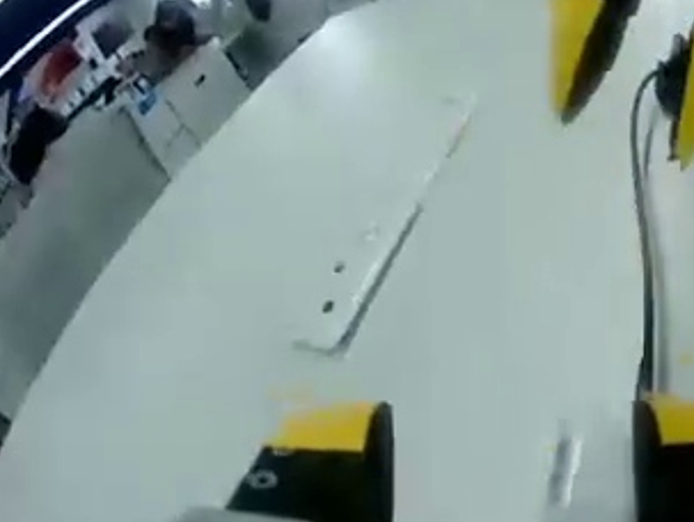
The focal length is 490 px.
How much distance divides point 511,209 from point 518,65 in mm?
209

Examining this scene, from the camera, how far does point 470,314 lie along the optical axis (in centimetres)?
26.7

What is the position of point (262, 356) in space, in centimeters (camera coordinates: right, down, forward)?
(-6.7, 7.2, 36.1)

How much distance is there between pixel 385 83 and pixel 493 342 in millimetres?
429

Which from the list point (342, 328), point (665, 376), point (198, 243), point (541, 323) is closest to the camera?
point (665, 376)

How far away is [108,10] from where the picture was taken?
4382mm

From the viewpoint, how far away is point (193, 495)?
307 mm

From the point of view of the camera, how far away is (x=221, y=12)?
2414 millimetres

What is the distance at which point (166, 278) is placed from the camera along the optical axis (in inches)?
22.95

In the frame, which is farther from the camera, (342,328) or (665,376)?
(342,328)

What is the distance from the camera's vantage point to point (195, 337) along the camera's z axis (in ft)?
1.445

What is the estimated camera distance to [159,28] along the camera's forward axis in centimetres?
309.3

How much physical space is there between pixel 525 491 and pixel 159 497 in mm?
281

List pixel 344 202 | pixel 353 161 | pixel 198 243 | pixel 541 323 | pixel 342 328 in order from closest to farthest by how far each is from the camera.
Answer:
pixel 541 323 → pixel 342 328 → pixel 344 202 → pixel 353 161 → pixel 198 243

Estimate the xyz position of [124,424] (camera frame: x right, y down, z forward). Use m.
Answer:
(-0.229, 0.163, 0.424)

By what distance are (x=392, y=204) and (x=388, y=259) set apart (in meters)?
0.060

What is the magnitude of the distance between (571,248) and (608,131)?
105 mm

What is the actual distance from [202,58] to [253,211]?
2144mm

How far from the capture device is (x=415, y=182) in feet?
1.266

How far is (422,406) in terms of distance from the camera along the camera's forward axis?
0.811 ft

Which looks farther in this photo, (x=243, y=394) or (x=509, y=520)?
(x=243, y=394)

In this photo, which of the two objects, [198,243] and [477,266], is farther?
[198,243]

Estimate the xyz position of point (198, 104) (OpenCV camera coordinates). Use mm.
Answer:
(-774, -718, 2238)
